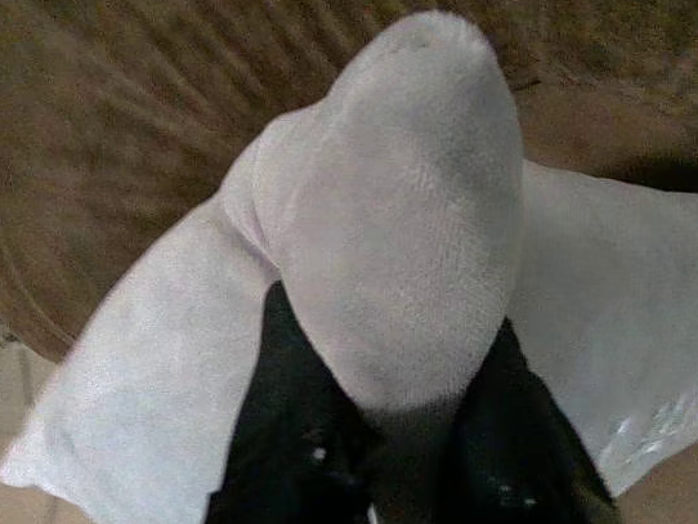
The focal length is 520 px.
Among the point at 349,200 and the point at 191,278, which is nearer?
the point at 349,200

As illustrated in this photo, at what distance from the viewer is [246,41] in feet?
1.50

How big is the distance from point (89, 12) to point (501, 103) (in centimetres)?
48.8

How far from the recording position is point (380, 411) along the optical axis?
0.198 ft

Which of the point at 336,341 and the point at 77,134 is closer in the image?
the point at 336,341

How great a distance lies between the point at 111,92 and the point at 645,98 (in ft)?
1.50

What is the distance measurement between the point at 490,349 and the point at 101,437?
12.4cm

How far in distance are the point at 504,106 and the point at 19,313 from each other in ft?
1.86

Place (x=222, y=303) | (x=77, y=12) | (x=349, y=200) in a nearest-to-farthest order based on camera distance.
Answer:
(x=349, y=200) → (x=222, y=303) → (x=77, y=12)

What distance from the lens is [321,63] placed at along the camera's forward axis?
47.2cm

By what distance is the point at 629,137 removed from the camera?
466mm

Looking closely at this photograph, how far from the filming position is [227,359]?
0.12m

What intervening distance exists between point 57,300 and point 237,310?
478 millimetres

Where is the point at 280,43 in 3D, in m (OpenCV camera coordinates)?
(-0.061, -0.193, 0.458)

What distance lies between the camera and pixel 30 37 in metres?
0.45

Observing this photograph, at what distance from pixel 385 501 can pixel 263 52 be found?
463 mm

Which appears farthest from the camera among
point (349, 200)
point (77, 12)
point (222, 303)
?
point (77, 12)

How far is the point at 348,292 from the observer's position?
61 mm

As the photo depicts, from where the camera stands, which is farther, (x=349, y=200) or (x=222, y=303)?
(x=222, y=303)

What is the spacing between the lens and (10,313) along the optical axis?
0.51 m

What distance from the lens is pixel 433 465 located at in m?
0.06

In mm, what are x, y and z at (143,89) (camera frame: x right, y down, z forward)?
(-192, -161, 484)

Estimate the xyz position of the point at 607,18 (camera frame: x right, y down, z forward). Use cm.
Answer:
(18.4, -17.3, 37.2)
